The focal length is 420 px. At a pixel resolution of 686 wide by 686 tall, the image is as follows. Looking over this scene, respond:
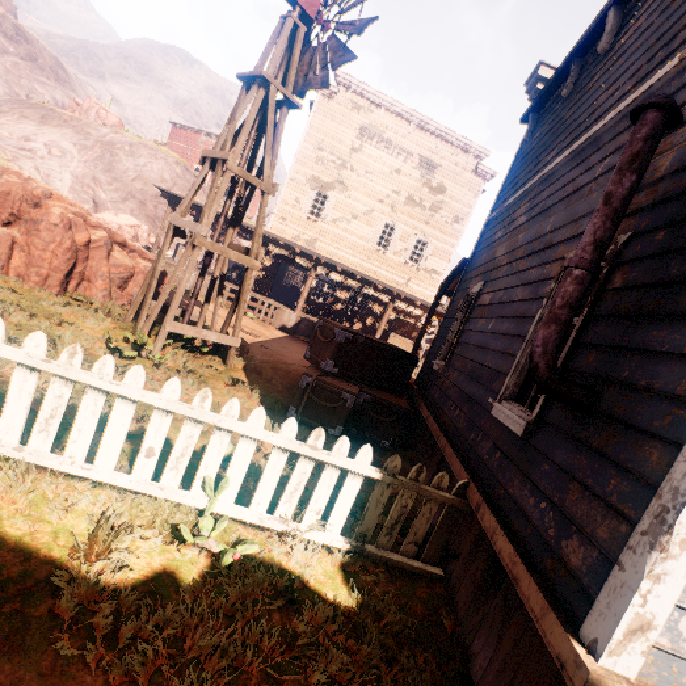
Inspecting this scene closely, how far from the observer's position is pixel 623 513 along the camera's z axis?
1.98m

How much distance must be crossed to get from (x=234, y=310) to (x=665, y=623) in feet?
27.8

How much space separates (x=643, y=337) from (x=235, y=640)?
309cm

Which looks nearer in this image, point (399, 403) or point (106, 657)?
point (106, 657)

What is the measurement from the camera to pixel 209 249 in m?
7.92

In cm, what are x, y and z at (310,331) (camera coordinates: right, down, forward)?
(-150, -52, 2000)

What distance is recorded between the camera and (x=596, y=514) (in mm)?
2172

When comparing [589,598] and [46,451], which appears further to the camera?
[46,451]

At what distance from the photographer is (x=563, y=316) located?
259 centimetres

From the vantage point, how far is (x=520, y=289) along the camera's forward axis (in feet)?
16.8

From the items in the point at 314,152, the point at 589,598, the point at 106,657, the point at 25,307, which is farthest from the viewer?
the point at 314,152

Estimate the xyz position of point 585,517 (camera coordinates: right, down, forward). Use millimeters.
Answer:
(1360, 975, 2235)

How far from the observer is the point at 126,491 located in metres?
3.51

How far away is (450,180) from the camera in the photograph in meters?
23.6

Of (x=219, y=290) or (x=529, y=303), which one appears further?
(x=219, y=290)

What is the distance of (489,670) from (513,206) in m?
6.93

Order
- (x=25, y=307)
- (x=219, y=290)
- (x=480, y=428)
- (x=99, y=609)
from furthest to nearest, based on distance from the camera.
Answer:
(x=219, y=290) → (x=25, y=307) → (x=480, y=428) → (x=99, y=609)

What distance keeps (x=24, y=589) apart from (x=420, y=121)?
25.0 meters

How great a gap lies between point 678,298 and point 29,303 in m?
8.61

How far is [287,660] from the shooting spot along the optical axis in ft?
8.17

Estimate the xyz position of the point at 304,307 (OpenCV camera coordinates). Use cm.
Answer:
(-206, -192, 2371)

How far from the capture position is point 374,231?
77.1ft

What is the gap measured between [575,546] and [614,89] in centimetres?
507
